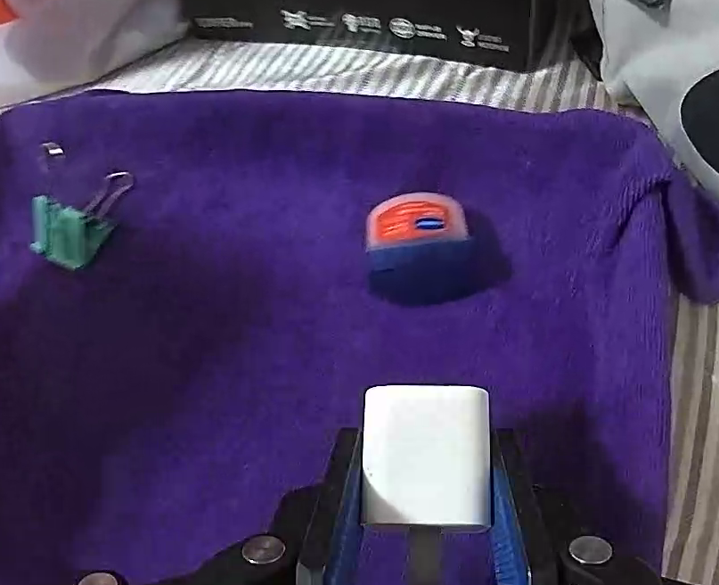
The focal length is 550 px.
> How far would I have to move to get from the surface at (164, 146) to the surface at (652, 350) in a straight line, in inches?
8.4 in
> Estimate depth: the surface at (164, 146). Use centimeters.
23.4 cm
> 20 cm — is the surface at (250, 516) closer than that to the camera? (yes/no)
yes
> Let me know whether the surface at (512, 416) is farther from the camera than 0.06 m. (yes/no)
yes
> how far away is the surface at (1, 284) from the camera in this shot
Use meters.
0.230 m
